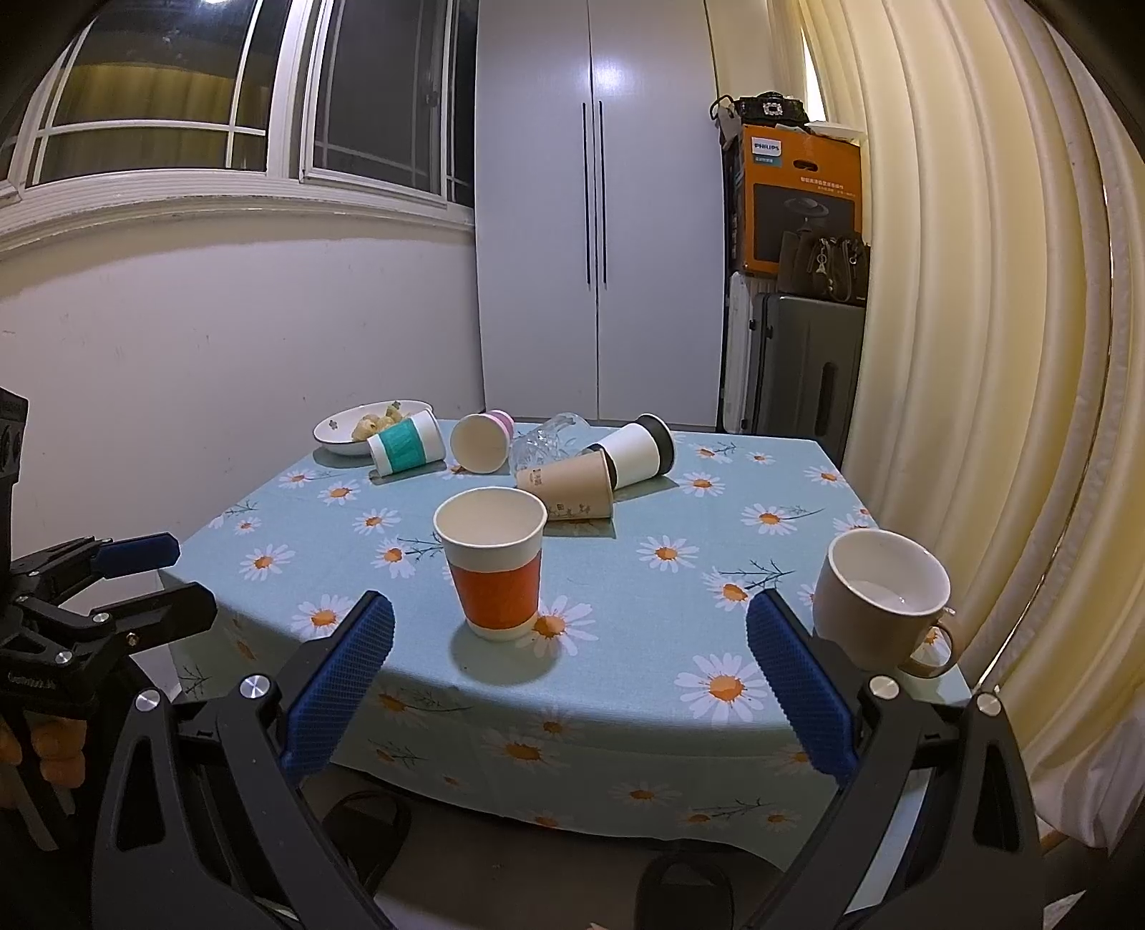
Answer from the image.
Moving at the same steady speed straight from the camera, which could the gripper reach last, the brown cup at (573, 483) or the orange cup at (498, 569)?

the brown cup

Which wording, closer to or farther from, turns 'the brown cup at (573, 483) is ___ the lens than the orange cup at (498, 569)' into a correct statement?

farther from

